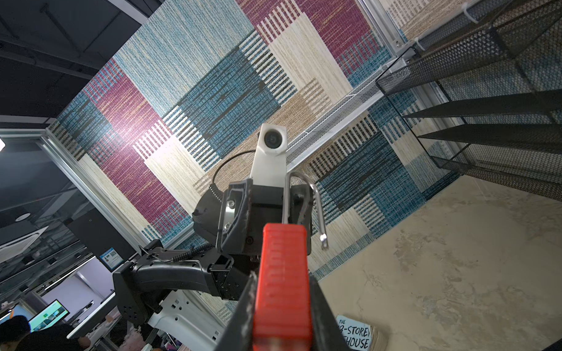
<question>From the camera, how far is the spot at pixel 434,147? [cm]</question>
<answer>68.0cm.</answer>
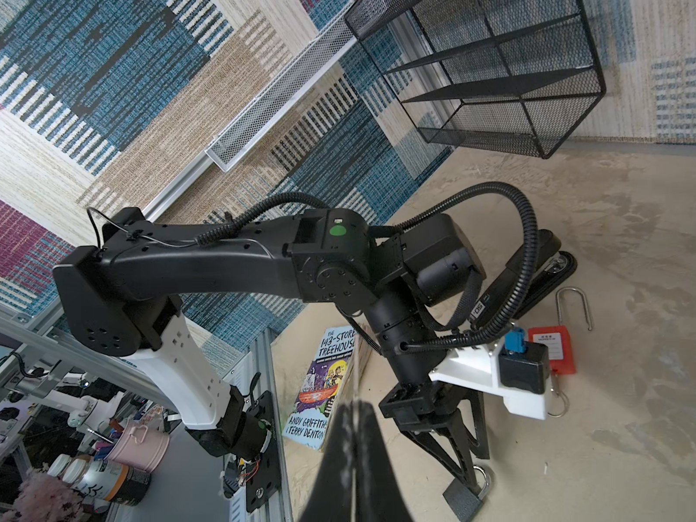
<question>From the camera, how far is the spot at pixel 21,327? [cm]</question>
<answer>62.1cm.</answer>
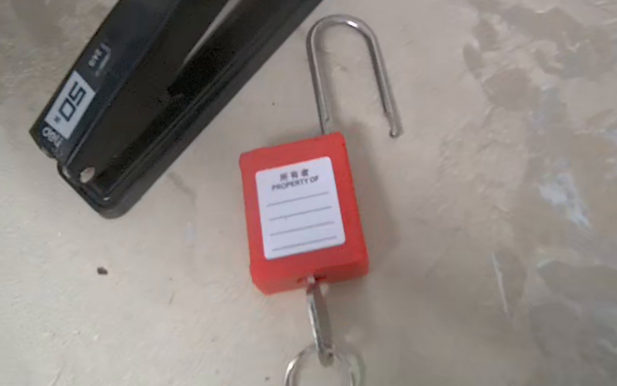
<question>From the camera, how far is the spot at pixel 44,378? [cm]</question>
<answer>18.9cm.</answer>
